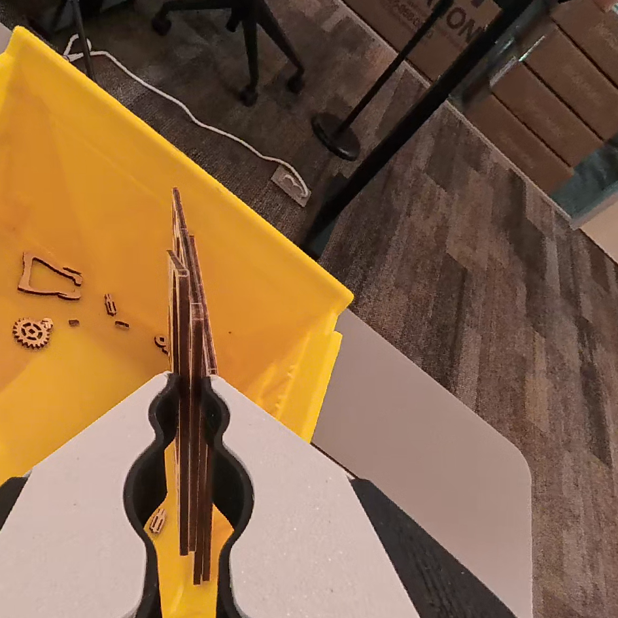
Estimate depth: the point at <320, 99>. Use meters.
Roughly 2.65 m.
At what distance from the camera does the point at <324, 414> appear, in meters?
Roughly 0.40 m.
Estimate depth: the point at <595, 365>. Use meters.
Roughly 2.84 m.
